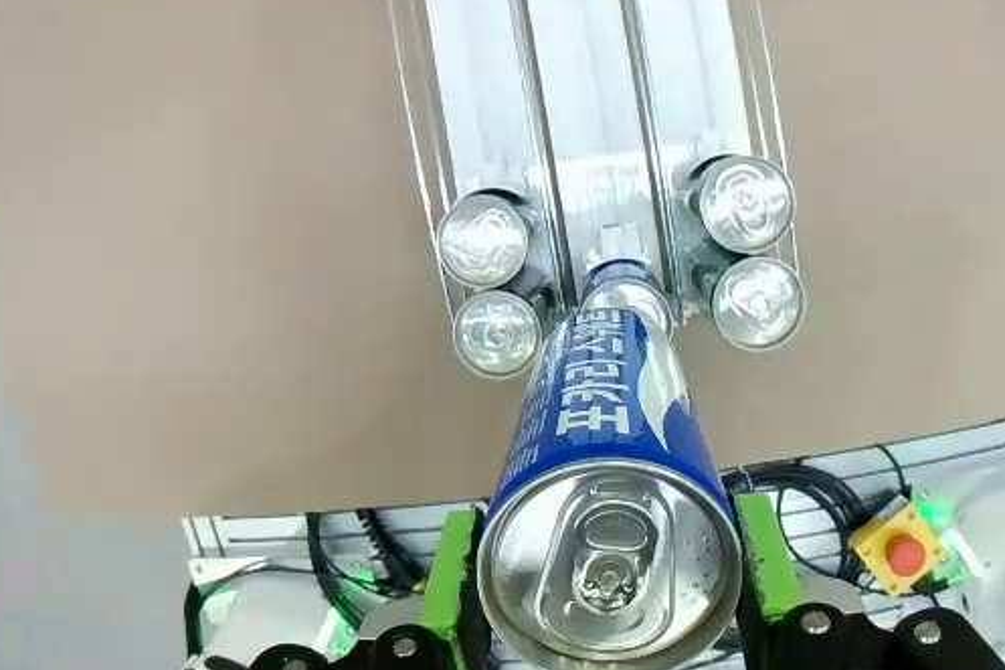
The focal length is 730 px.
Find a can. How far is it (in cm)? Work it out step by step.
Location: (609, 555)
Opposite edges: (494, 495), (724, 495)
Size in pixels = 724 - 494 = 230 px
Actual size ~ 4.1 cm
Distance = focal length * actual size / size in pixels = 730 * 4.1 / 230 = 13.0 cm
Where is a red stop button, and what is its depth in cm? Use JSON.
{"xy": [906, 557], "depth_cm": 61.8}
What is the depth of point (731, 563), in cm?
12.3
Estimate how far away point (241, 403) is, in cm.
57.8
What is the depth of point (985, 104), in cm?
47.7
